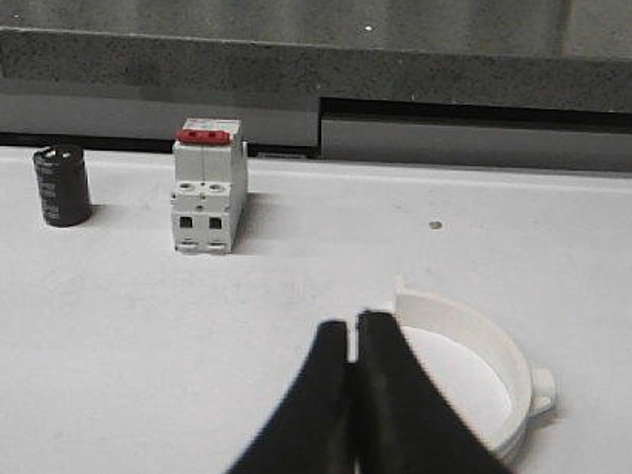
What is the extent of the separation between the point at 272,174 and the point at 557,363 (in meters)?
0.258

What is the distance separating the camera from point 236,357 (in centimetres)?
39.6

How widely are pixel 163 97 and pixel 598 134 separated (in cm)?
33.3

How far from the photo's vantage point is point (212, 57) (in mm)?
534

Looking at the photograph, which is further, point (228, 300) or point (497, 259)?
point (497, 259)

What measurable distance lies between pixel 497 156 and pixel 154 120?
0.268 m

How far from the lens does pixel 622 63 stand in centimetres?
51.5

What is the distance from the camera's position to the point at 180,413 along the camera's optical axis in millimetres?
364

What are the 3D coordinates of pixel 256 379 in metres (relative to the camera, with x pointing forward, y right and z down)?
(0.383, -0.029, 0.069)

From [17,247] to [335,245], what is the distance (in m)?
0.196

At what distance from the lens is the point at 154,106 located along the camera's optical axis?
579 millimetres

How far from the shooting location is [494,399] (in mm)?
373

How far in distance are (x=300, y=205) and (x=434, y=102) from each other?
0.123 metres

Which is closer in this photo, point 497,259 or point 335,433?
point 335,433

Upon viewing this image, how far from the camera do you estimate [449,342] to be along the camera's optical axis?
0.409 metres

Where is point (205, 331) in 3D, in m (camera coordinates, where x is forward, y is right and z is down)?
(0.413, -0.059, 0.050)

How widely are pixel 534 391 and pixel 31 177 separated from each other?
38.1cm

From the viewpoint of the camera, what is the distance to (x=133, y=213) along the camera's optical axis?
51.5 centimetres

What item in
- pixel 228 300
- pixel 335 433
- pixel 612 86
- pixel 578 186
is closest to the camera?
pixel 335 433

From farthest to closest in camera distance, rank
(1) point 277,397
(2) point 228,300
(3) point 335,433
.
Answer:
(2) point 228,300 → (1) point 277,397 → (3) point 335,433

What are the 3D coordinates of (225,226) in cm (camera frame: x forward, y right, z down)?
(46.3, -5.5, -0.6)

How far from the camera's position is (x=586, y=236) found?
50.2 centimetres

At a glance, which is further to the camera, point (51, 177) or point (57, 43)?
point (57, 43)
